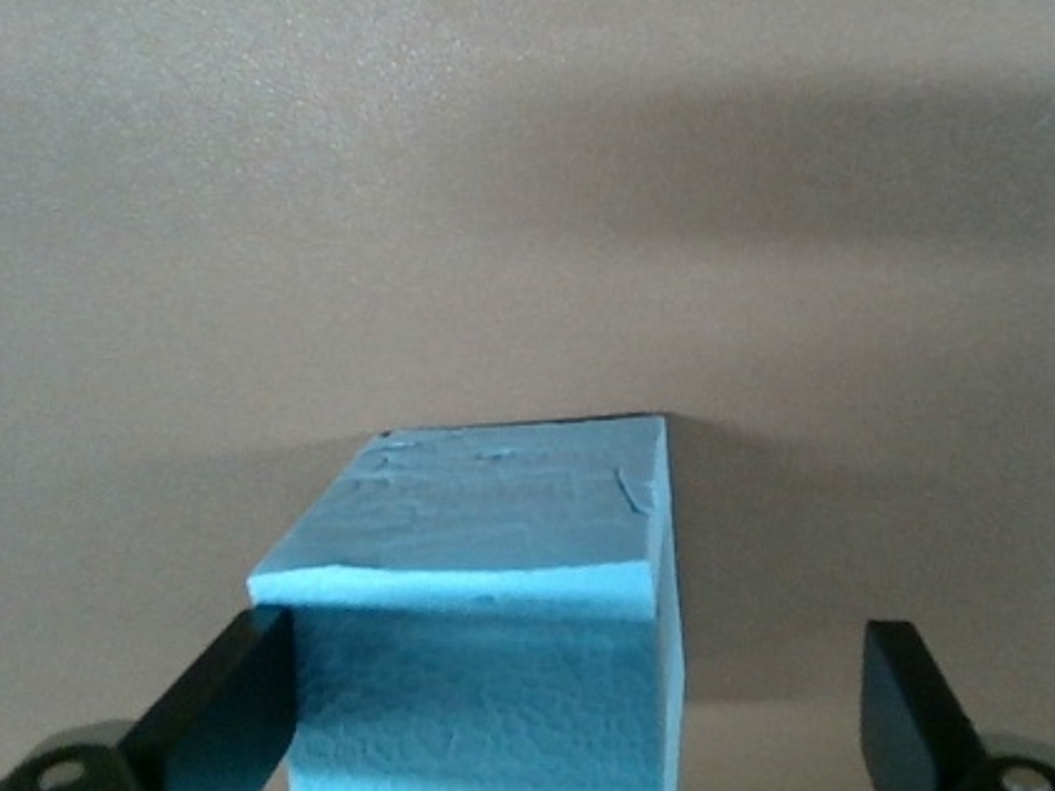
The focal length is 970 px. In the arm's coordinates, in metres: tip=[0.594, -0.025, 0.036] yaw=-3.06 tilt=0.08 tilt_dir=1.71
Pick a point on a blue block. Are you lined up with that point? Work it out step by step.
Blue block: pixel (476, 585)
Going straight down, the gripper lands at: (581, 676)
Gap right in the picture ≈ -0.013 m
Gap up in the picture ≈ 0.028 m
Picture right, in the arm's axes = (cos(yaw), sin(yaw)) = (cos(-3.06), sin(-3.06)) = (-0.997, -0.082)
Picture up, in the arm's axes = (-sin(yaw), cos(yaw)) = (0.082, -0.997)
Move = gap right × picture right + gap up × picture up = -0.013 × (-0.997, -0.082) + 0.028 × (0.082, -0.997) = (0.015, -0.027) m
New position = tip + move = (0.594, -0.025) + (0.015, -0.027) = (0.609, -0.052) m
Distance to move = √(0.015² + (-0.027)²) = 0.031 m
Lined up (within 0.02 m)? 0.031 ≥ 0.02, so no
